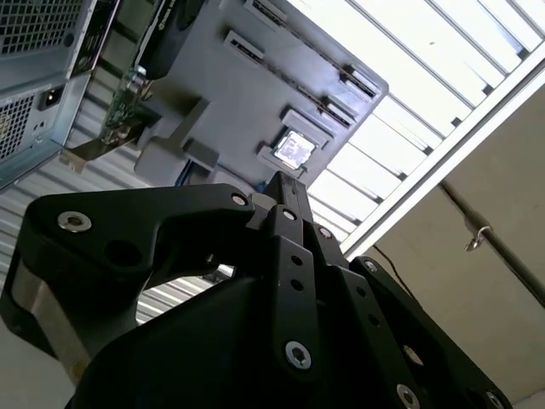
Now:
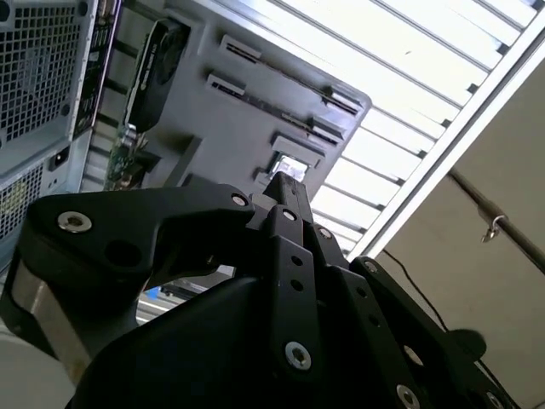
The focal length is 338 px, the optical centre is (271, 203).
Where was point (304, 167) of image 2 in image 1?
[311, 146]
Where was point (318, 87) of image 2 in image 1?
[339, 64]
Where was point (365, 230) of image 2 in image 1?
[360, 222]
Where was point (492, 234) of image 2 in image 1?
[475, 244]
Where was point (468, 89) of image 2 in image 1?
[483, 90]
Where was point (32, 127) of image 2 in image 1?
[32, 46]
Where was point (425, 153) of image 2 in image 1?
[431, 150]
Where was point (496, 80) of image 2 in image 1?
[511, 85]
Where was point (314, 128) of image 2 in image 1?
[329, 105]
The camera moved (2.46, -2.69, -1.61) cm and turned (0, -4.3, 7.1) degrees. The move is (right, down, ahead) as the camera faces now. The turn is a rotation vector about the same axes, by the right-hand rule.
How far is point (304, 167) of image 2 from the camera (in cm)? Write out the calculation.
Same point in image 1: (311, 146)
Lens distortion: small
Without the rotation = (311, 146) rotated by (0, 4.3, -7.1) degrees = (329, 139)
Disparity in y = 139 - 167 = -28 px
Pixels from centre = 139 - 203 = -64 px
Depth = (focal length * move down - pixels from centre * move ahead) / disparity = (338 * (-2.69) - (-64) * (-1.61)) / (-28) = (-909.22 - 103.04) / (-28) = -1012.26 / (-28) = 36.2 cm
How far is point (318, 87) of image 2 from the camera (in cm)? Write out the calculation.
Same point in image 1: (339, 64)
Lens distortion: small
Without the rotation = (339, 64) rotated by (0, 4.3, -7.1) degrees = (348, 53)
Disparity in y = 53 - 87 = -34 px
Pixels from centre = 53 - 203 = -150 px
Depth = (focal length * move down - pixels from centre * move ahead) / disparity = (338 * (-2.69) - (-150) * (-1.61)) / (-34) = (-909.22 - 241.5) / (-34) = -1150.72 / (-34) = 33.8 cm
